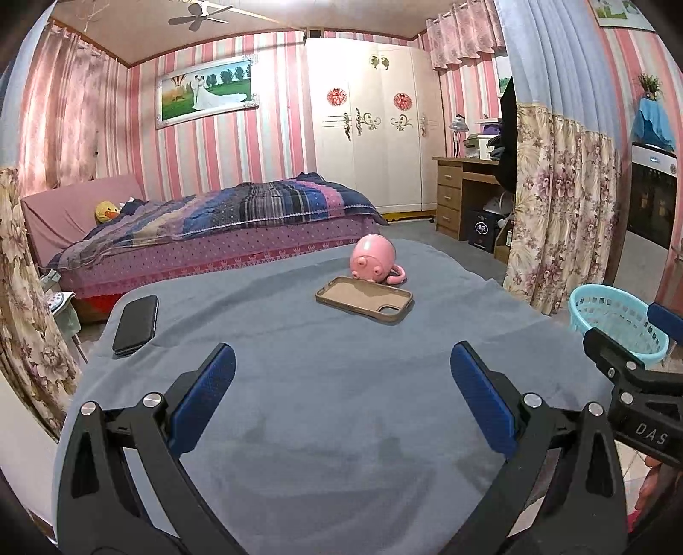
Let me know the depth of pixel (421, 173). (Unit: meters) Its depth is about 2.817m.
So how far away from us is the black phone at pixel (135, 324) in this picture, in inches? About 13.3in from the camera.
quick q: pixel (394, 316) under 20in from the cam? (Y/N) Y
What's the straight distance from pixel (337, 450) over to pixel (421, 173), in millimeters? Best guess: 3071mm.
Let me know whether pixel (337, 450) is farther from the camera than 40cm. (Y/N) N
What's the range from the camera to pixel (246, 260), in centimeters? That's 126.6cm.
